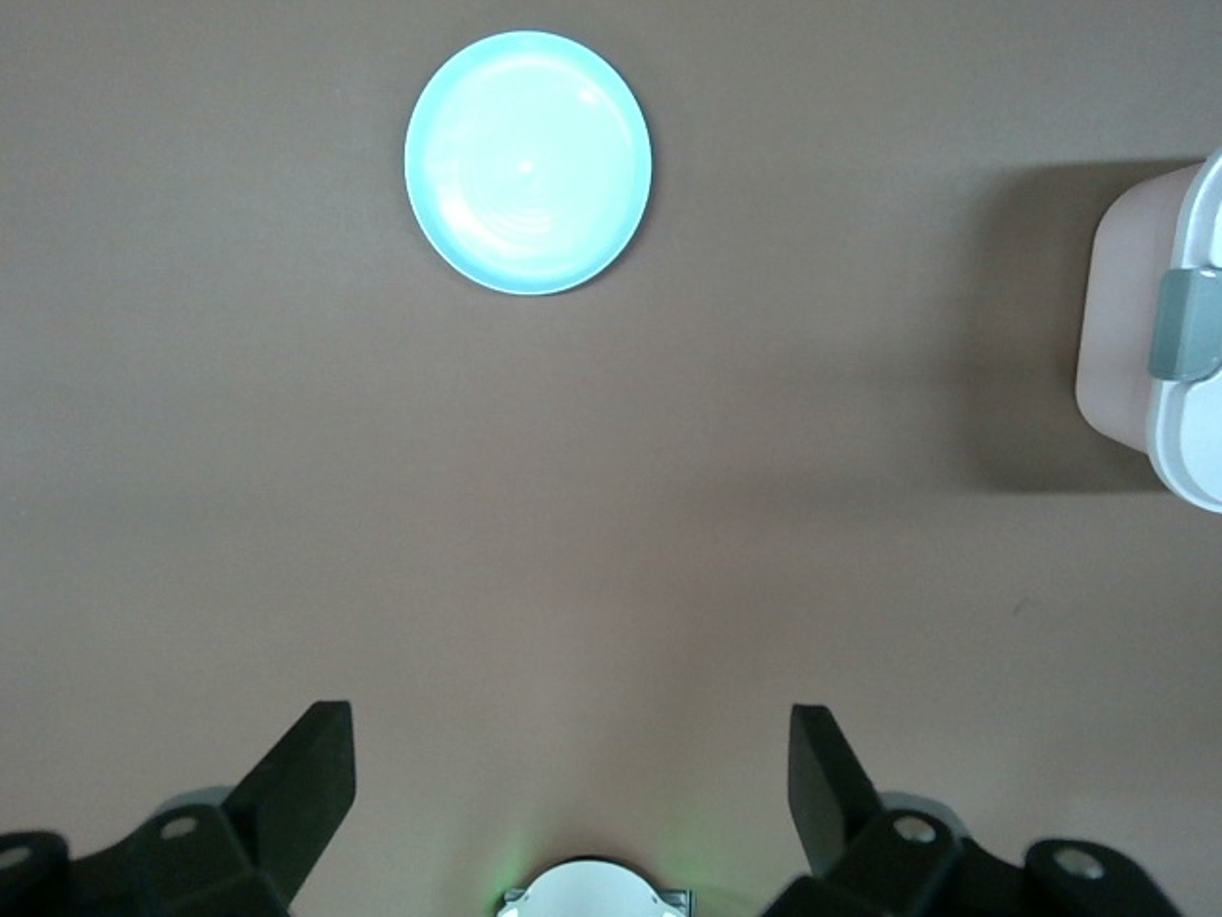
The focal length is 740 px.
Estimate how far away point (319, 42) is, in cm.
54.9
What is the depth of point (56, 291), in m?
0.601
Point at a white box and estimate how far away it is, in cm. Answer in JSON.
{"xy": [1148, 344], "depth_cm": 47.4}
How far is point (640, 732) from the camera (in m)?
0.681
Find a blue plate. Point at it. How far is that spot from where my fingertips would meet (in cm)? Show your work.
Where the fingertips would meet: at (570, 746), depth ≈ 16.4 cm
Blue plate: at (526, 163), depth ≈ 55.8 cm
Ahead = object depth - fingertip depth = 55.8 - 16.4 = 39.4 cm
Right of the fingertips ≈ -5.8 cm
Down from the fingertips ≈ -29.2 cm
Straight-line distance = √(ahead² + right² + down²) = √(39.4² + (-5.8)² + (-29.2)²) = 49.4 cm
